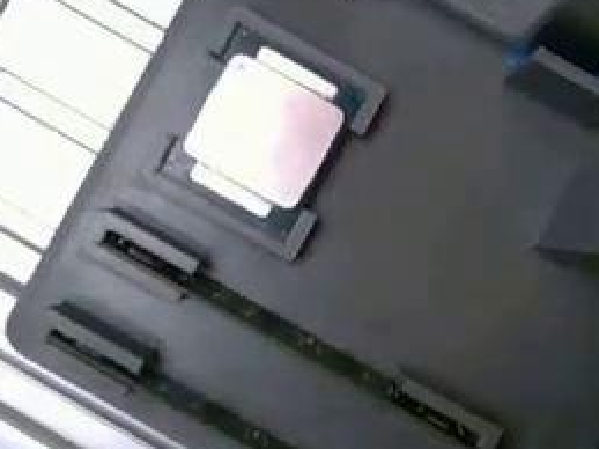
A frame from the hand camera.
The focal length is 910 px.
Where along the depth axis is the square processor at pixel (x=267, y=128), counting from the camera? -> 29.3 cm
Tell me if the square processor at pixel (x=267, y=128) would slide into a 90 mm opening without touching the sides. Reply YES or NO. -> YES
